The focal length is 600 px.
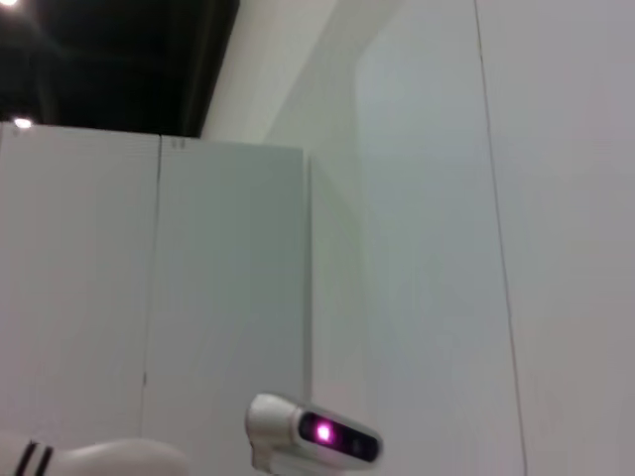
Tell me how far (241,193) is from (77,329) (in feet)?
1.498

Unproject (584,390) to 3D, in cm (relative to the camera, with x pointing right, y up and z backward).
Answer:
(23.7, -13.6, -55.1)

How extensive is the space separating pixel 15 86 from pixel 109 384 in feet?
10.679

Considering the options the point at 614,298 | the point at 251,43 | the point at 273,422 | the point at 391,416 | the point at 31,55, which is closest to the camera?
the point at 273,422

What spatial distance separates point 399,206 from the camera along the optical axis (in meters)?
0.922

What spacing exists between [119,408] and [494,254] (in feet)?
2.941

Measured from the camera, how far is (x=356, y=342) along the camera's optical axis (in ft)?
3.522

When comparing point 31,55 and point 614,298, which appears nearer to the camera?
point 614,298

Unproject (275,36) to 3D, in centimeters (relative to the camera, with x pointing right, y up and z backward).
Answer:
(-13.8, 57.9, -170.9)

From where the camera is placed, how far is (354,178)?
3.632ft

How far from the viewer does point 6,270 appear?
1.246m

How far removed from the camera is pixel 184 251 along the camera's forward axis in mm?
1343

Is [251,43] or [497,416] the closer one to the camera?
[497,416]

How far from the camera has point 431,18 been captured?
0.839m

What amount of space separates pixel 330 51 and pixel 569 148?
2.528ft

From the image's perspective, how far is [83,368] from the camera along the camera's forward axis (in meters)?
1.244

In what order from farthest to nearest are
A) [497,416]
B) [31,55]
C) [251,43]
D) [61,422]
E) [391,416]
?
[31,55], [251,43], [61,422], [391,416], [497,416]

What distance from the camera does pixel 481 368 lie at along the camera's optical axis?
0.702m

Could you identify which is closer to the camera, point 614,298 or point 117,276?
point 614,298

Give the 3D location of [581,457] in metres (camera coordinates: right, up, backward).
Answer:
(0.233, -0.197, -0.549)

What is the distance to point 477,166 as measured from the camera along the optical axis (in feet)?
2.373

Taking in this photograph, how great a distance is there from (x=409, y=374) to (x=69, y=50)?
3607 mm

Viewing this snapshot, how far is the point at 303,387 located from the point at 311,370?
0.040 m
